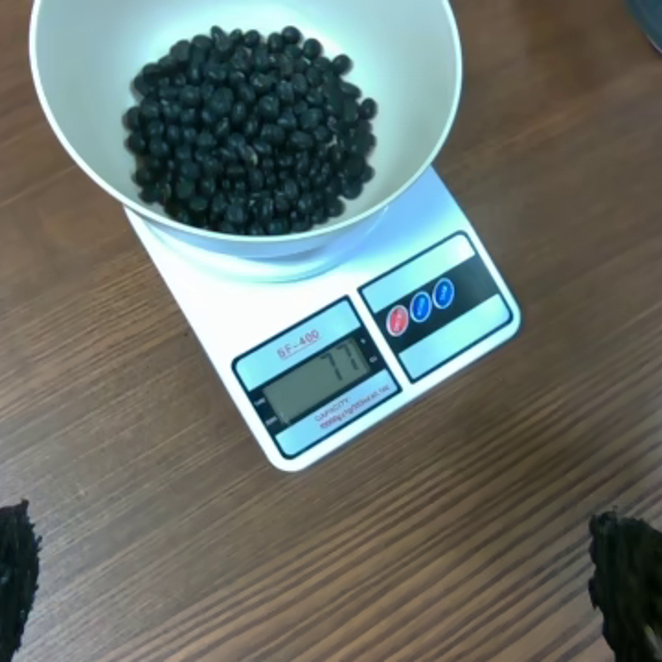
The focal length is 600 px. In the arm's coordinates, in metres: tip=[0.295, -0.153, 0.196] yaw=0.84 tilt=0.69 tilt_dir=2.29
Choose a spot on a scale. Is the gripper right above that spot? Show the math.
Scale: at (331, 346)
Going straight down, the gripper lands at: (282, 496)
Offset right in the image ≈ 0.022 m
Offset up in the image ≈ 0.072 m
Image right, in the arm's axes = (cos(yaw), sin(yaw)) = (cos(0.84), sin(0.84)) = (0.667, 0.745)
Image up, in the arm's axes = (-sin(yaw), cos(yaw)) = (-0.745, 0.667)
Move = offset right × image right + offset up × image up = 0.022 × (0.667, 0.745) + 0.072 × (-0.745, 0.667) = (-0.039, 0.064) m
Goal = tip + move = (0.295, -0.153) + (-0.039, 0.064) = (0.256, -0.089) m
Distance to move = √((-0.039)² + 0.064²) = 0.075 m
Lined up (within 0.02 m)? 0.075 ≥ 0.02, so no
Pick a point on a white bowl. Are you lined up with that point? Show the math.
White bowl: at (98, 37)
Going straight down, the gripper lands at: (282, 496)
Offset right in the image ≈ -0.088 m
Offset up in the image ≈ 0.194 m
Image right, in the arm's axes = (cos(yaw), sin(yaw)) = (cos(0.84), sin(0.84)) = (0.667, 0.745)
Image up, in the arm's axes = (-sin(yaw), cos(yaw)) = (-0.745, 0.667)
Move = offset right × image right + offset up × image up = -0.088 × (0.667, 0.745) + 0.194 × (-0.745, 0.667) = (-0.203, 0.064) m
Goal = tip + move = (0.295, -0.153) + (-0.203, 0.064) = (0.092, -0.089) m
Distance to move = √((-0.203)² + 0.064²) = 0.213 m
Lined up (within 0.02 m)? 0.213 ≥ 0.02, so no
